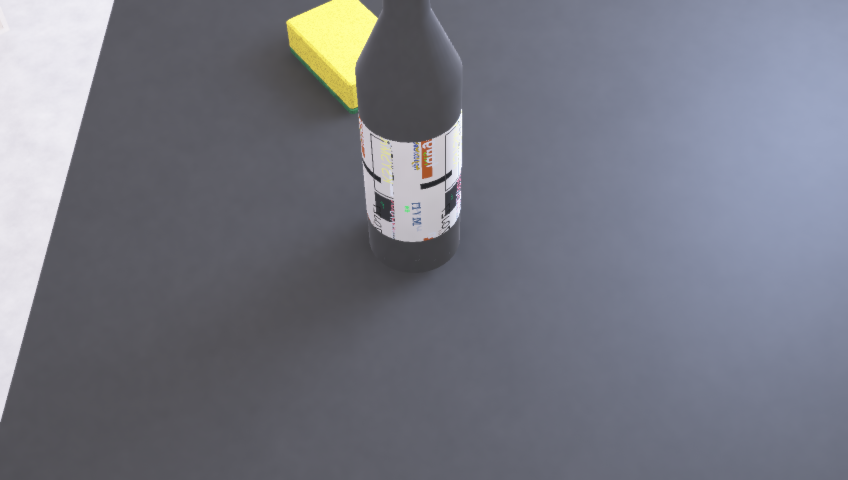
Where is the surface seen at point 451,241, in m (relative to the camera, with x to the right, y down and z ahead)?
(0.022, 0.001, 0.864)

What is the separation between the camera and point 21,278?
2.040 metres

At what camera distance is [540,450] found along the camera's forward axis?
76.6 cm

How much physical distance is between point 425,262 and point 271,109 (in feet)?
0.794

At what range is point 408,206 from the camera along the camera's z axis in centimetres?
80.8

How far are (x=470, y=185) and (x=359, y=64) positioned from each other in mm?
220

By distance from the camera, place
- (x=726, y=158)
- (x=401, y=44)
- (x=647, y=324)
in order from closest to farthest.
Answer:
(x=401, y=44) < (x=647, y=324) < (x=726, y=158)

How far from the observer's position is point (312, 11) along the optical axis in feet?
3.374

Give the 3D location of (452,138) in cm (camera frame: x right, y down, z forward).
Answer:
(2.1, -7.4, 77.4)

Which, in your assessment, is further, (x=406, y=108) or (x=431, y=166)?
(x=431, y=166)

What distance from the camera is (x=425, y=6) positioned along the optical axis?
2.295ft

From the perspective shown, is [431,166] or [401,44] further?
[431,166]

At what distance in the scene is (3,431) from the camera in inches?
30.82

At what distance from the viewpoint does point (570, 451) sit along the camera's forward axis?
0.765 meters

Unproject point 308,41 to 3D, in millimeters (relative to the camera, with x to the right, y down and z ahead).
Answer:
(-108, -186, 1000)

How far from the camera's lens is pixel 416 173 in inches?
30.71

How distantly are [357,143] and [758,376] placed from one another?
400mm

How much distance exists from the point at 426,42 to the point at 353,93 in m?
0.268

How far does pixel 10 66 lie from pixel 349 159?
1.749 metres

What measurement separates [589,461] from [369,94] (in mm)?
302

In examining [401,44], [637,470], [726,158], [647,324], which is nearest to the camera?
[401,44]

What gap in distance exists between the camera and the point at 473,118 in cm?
98.5
